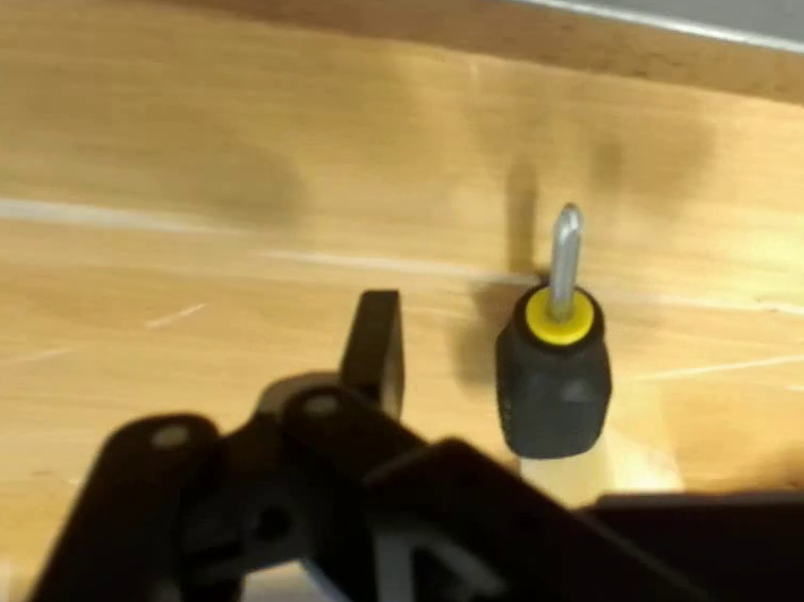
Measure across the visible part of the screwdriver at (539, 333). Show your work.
True span ≈ 2.8 cm
Edge pixels: (497, 339), (603, 326)
Span in the image = √((603 − 497)² + (339 − 326)²) = 107 px
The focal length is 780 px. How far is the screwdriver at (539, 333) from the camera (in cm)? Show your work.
Distance = focal length × true span ÷ span in the image = 780 × 2.8 ÷ 107 = 20.4 cm
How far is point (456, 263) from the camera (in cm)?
19.2
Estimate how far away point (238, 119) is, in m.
0.151
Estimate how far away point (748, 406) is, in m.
0.268
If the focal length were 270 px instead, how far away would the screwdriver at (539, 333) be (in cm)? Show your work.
Distance = focal length × true span ÷ span in the image = 270 × 2.8 ÷ 107 = 7.1 cm
